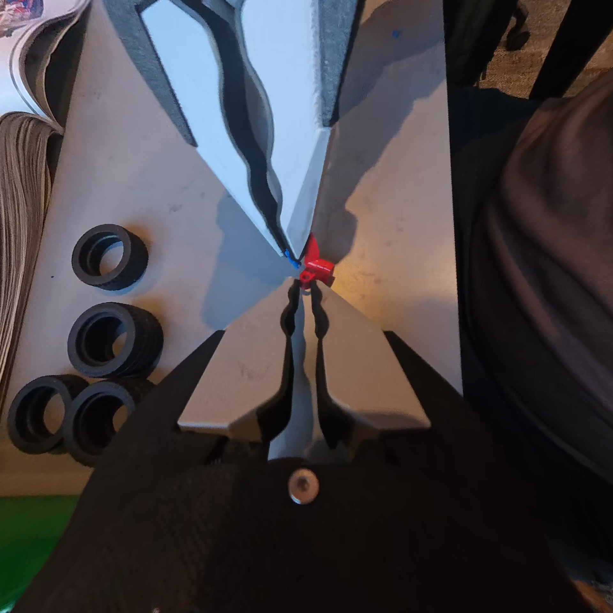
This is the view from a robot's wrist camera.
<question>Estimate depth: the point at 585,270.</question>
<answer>I'd say 14.8cm.</answer>
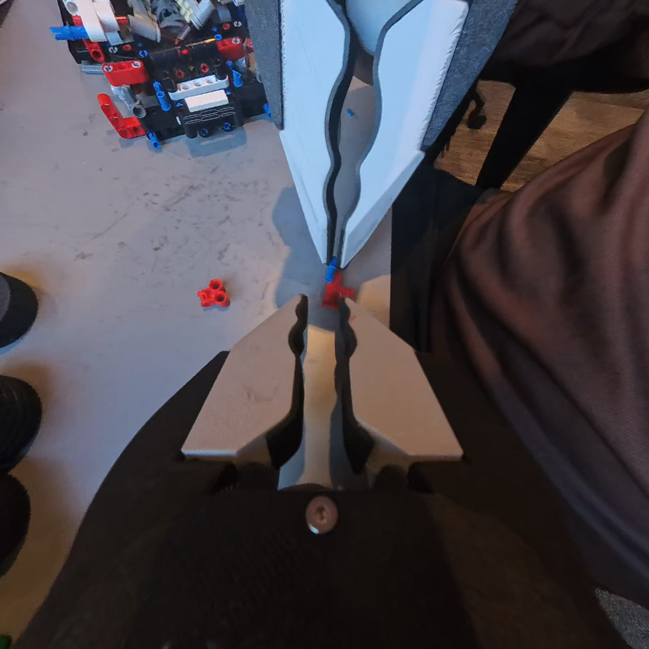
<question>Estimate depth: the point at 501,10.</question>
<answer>I'd say 8.5cm.</answer>
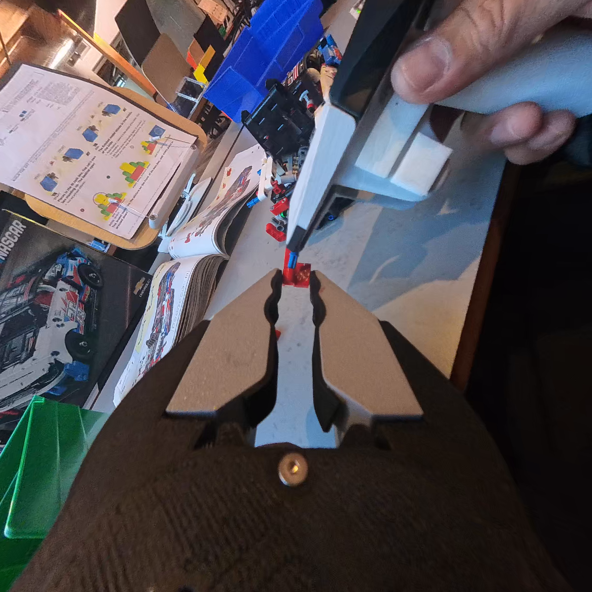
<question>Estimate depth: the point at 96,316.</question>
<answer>I'd say 53.9cm.</answer>
